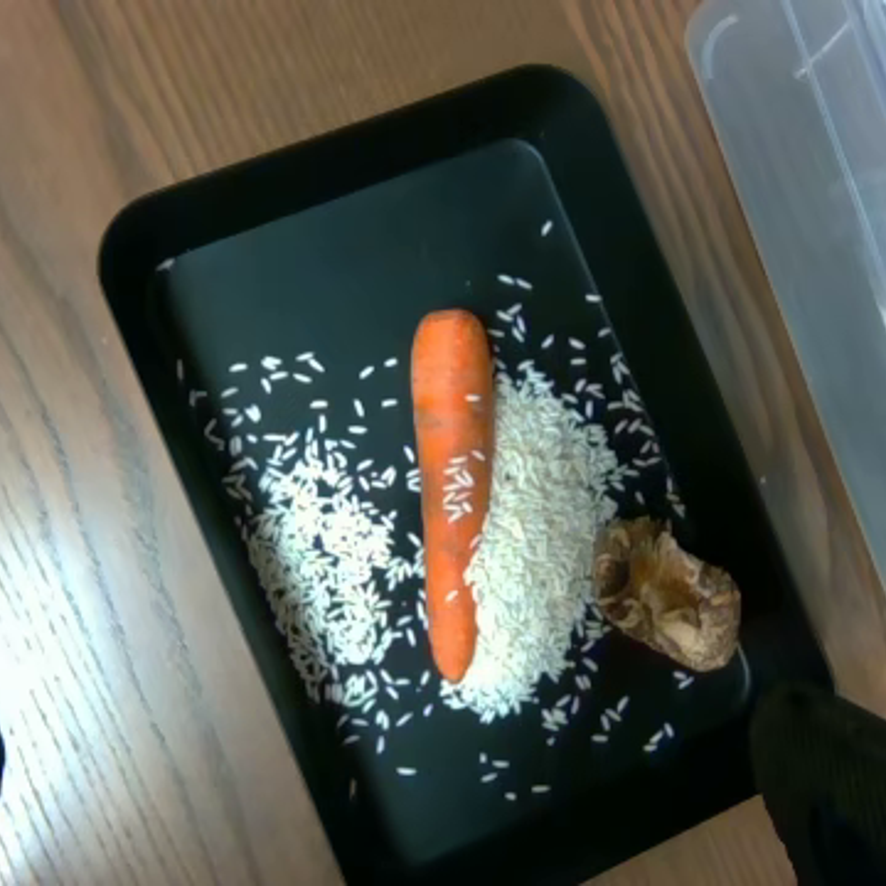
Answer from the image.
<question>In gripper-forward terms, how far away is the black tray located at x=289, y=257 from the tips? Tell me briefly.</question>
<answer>Looks like 23.8 centimeters.</answer>
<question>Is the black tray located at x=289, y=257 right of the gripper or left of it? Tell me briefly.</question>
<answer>Left, judging by the image.</answer>
